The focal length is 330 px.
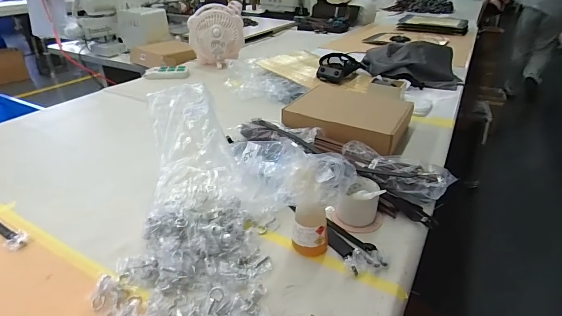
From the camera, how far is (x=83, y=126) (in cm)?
112.0

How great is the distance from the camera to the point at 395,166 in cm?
76.1

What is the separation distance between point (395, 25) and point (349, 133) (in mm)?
2020

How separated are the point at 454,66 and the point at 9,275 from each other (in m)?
1.83

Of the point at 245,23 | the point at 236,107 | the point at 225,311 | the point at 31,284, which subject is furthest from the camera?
the point at 245,23

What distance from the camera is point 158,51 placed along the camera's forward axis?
178.2cm

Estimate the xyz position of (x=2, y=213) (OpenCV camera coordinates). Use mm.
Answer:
(-596, 120, 709)

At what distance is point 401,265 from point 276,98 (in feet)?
2.52

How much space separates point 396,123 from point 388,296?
47.4cm

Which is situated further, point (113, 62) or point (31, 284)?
point (113, 62)

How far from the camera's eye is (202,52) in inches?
63.31

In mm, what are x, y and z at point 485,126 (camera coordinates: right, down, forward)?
(1119, -170, 1809)

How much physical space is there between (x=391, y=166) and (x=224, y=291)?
46.4cm

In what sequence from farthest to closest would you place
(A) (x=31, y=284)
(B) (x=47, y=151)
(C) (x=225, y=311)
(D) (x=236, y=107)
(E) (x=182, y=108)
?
(D) (x=236, y=107) → (B) (x=47, y=151) → (E) (x=182, y=108) → (A) (x=31, y=284) → (C) (x=225, y=311)

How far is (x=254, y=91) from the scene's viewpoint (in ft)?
4.08

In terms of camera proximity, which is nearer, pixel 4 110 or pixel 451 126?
pixel 451 126

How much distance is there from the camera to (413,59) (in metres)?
1.39

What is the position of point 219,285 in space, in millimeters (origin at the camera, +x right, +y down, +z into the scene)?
(-99, 204, 529)

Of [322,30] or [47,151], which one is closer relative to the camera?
[47,151]

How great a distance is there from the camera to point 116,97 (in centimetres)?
130.0

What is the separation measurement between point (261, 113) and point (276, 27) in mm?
1481

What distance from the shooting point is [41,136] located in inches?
40.00

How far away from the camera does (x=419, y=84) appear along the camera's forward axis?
135.3 cm
